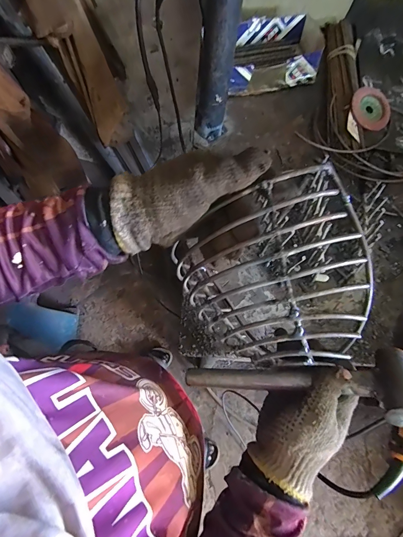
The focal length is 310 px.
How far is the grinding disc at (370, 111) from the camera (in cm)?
58.9
